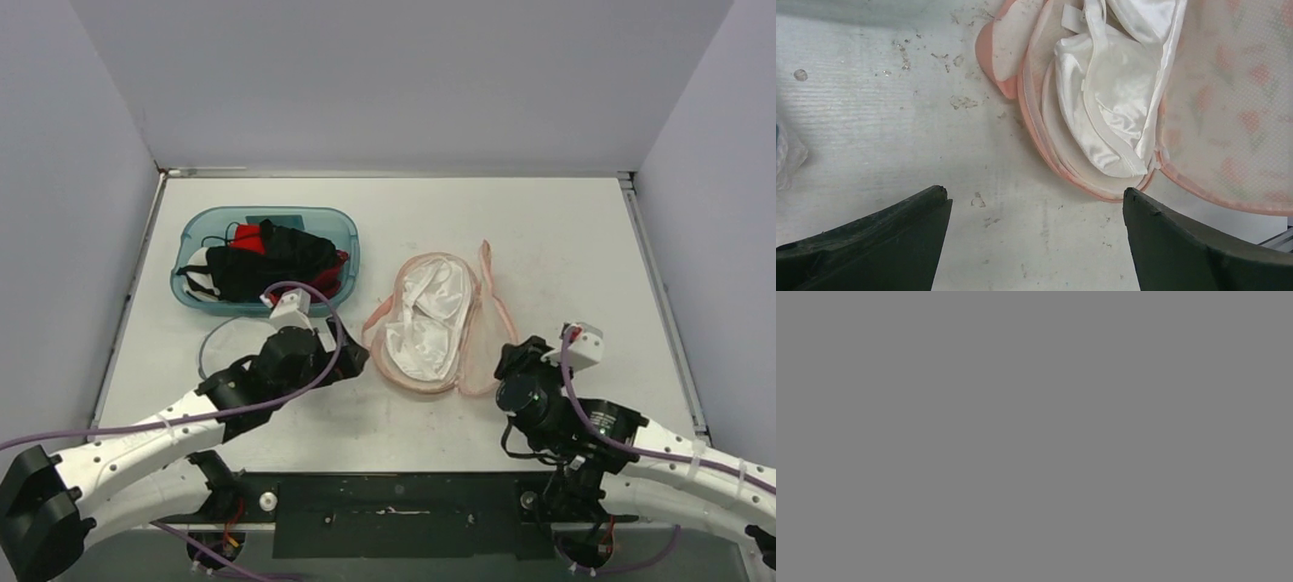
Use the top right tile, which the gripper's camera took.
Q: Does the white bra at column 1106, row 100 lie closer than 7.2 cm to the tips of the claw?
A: No
